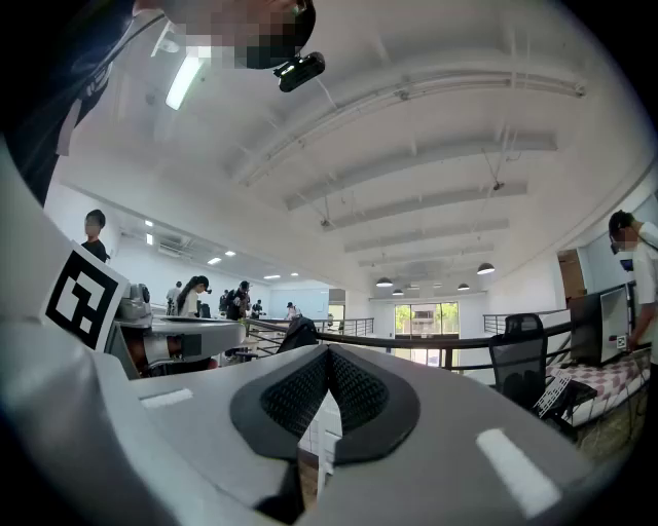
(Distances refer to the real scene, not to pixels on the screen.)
Based on this photo, what's the distance between point 216,333 and point 279,213?
Answer: 3.56 m
What's the camera-distance offset of point 255,127 beyond point 216,333?
Answer: 1.46 m
Compute the depth of point 279,213 in camera coordinates.
Answer: 3.30 m
How much distance lies between point 255,127 and point 368,201, point to point?
Answer: 2.65 m
Are the camera and point 368,201 separated by more than 4.5 m?
Answer: nope
depth from camera for point 453,229
Answer: 3.70 m
How far back from the lens is point 281,250?
Answer: 3.32 m
Not the pixel distance, the real one: how far is point 281,250 from point 284,197?
Answer: 1.18 m
